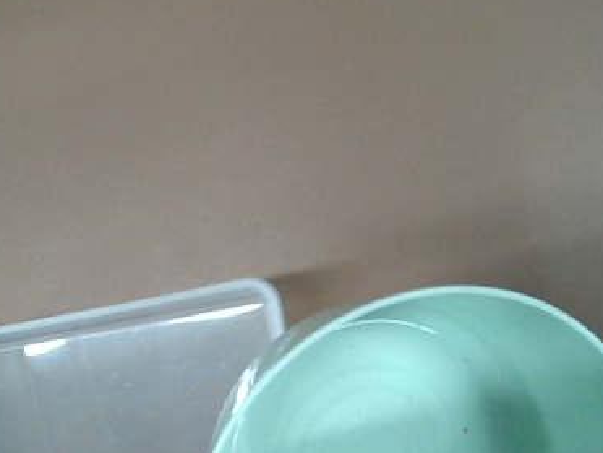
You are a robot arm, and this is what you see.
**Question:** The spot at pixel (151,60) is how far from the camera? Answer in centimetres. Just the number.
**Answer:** 42.3

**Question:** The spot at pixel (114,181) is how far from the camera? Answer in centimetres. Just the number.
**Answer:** 41.8

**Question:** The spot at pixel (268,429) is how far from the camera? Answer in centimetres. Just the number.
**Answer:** 20.2

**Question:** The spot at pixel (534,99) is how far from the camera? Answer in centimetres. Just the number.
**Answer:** 41.1

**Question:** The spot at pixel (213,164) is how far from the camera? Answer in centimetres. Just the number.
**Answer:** 41.6

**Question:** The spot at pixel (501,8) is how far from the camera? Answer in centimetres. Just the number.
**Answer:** 41.6

